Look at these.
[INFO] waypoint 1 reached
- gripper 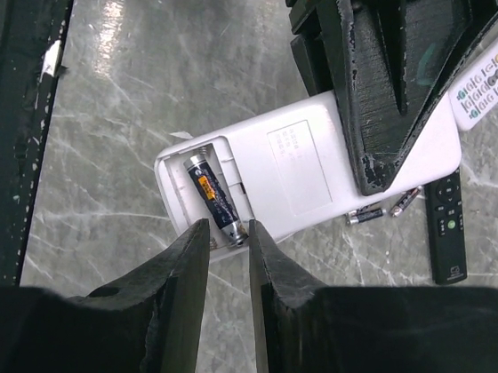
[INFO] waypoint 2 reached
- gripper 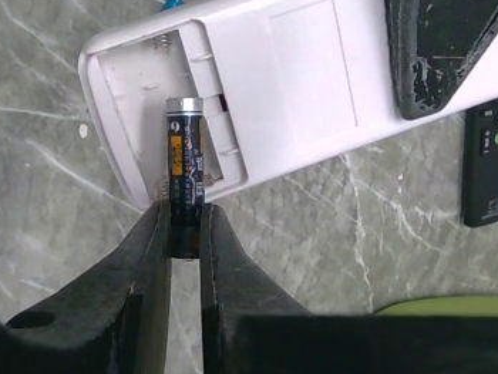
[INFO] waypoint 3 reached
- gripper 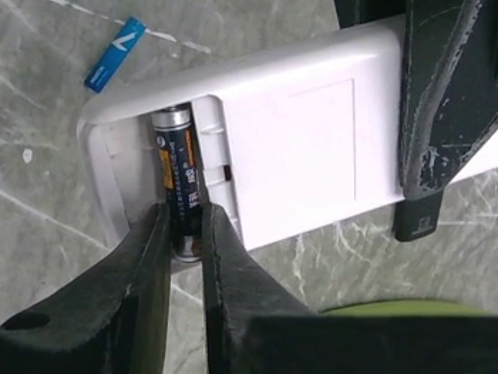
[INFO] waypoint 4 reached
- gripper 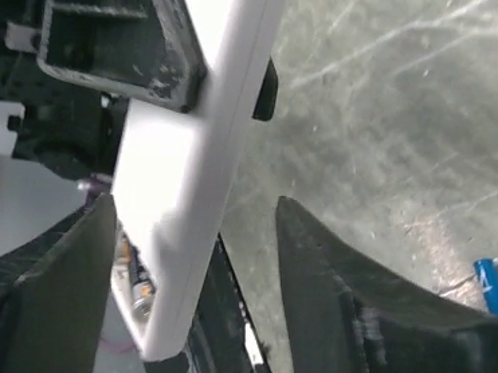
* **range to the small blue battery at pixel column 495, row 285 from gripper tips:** 21 cm
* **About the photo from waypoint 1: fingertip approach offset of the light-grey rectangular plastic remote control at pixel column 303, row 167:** 2 cm
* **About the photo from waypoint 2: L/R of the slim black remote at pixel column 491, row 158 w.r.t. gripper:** Right
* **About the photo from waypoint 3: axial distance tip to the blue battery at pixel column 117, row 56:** 14 cm
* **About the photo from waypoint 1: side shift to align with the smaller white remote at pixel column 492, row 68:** Right by 26 cm
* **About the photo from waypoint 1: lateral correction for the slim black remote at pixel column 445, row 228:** Right
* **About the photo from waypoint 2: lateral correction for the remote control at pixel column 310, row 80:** Right
